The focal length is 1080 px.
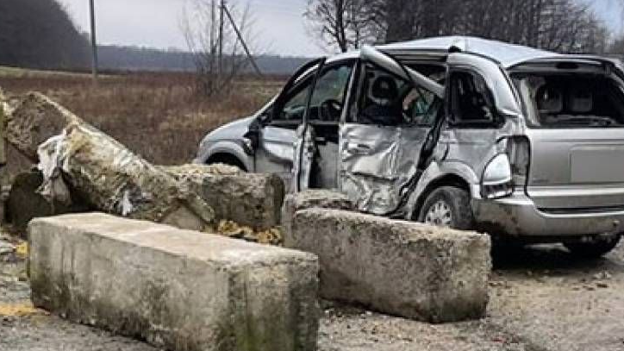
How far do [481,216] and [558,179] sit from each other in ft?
2.19

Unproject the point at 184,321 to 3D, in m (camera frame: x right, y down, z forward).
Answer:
(-0.71, 0.81, 6.01)

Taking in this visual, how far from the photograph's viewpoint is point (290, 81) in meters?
10.5

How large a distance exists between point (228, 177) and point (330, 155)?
1087 mm

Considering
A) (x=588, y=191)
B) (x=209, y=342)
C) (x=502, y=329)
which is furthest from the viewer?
(x=588, y=191)

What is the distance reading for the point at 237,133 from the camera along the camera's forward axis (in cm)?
1122

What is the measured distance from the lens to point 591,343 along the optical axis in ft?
22.2

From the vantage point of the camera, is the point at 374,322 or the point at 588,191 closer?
the point at 374,322

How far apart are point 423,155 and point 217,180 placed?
2.24m

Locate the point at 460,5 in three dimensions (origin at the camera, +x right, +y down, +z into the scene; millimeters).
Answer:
(5328, -6085, 38366)

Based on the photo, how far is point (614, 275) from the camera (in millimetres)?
9104

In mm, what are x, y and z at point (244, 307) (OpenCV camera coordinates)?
(-361, 704, 5769)

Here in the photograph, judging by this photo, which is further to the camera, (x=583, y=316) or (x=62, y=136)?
(x=62, y=136)

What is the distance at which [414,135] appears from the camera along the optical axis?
30.0 ft

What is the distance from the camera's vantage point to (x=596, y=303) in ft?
26.1

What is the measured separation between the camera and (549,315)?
7525 mm

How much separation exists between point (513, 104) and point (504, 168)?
1.70ft

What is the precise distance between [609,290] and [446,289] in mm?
2007

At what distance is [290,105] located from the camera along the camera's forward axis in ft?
34.8

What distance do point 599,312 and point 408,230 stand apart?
156 centimetres

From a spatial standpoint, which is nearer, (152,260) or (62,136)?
(152,260)

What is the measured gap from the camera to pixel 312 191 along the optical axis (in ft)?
27.9

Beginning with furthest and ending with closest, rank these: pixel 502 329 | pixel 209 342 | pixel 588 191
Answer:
pixel 588 191 > pixel 502 329 > pixel 209 342
